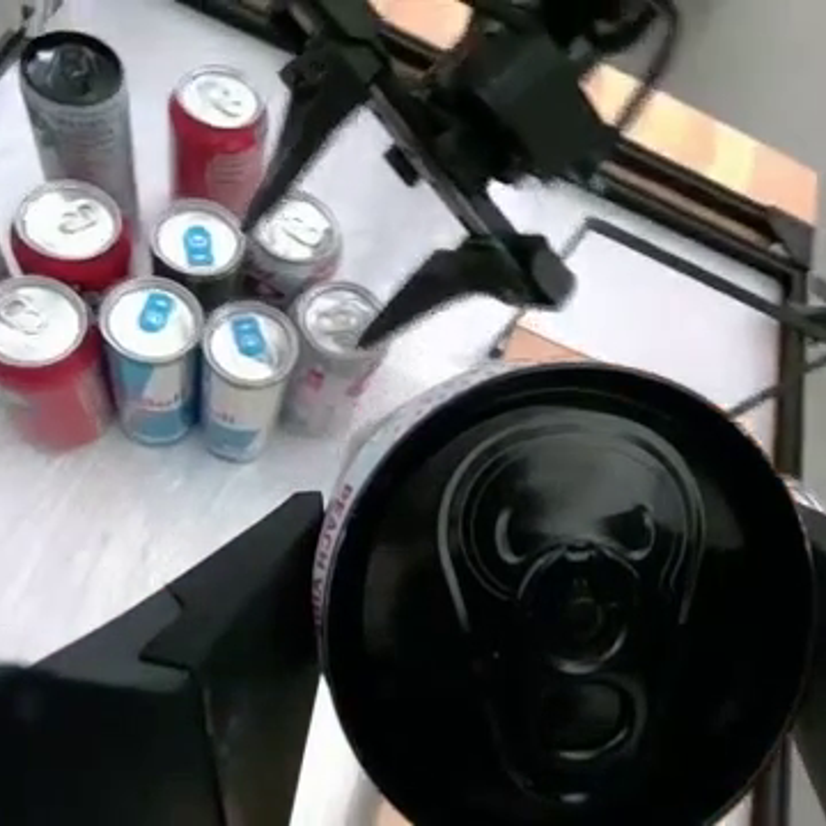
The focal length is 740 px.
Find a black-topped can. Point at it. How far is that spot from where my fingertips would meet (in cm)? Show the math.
Where the fingertips would meet: pixel (532, 538), depth ~ 10.9 cm
Black-topped can: pixel (72, 76), depth ~ 41.4 cm
Ahead = object depth - fingertip depth = 41.4 - 10.9 = 30.5 cm
Right of the fingertips ~ -22.9 cm
Down from the fingertips ~ -20.7 cm
Total distance = sqrt(ahead**2 + right**2 + down**2) = sqrt(30.5**2 + (-22.9)**2 + (-20.7)**2) = 43.4 cm
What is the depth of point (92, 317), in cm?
40.9
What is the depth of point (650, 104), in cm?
80.7
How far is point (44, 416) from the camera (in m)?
0.425
